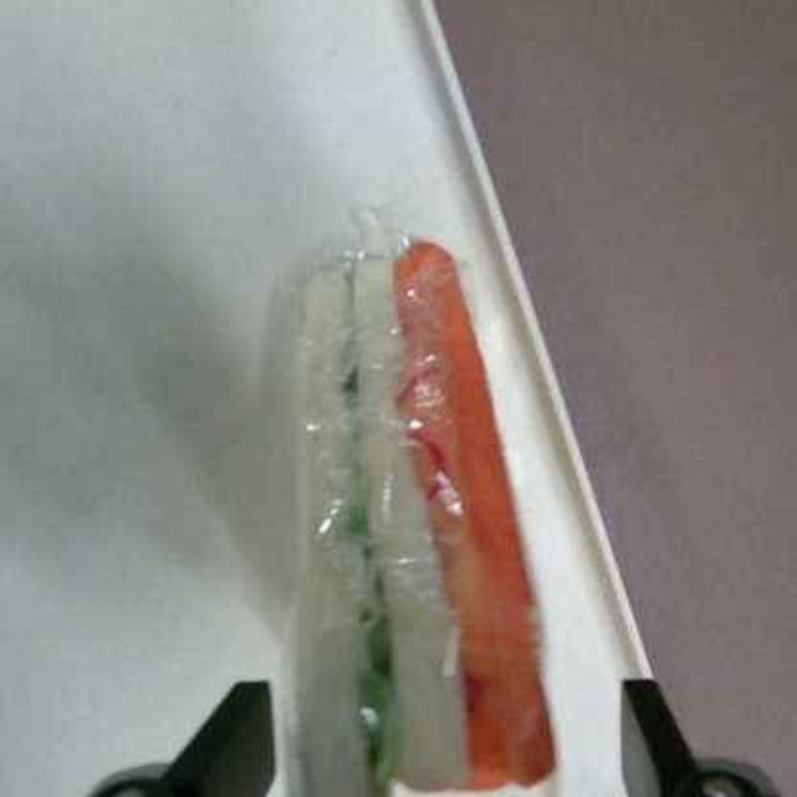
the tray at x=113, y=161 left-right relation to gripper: Left.
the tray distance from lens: 202 millimeters.
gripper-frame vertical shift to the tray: Up by 125 millimeters.
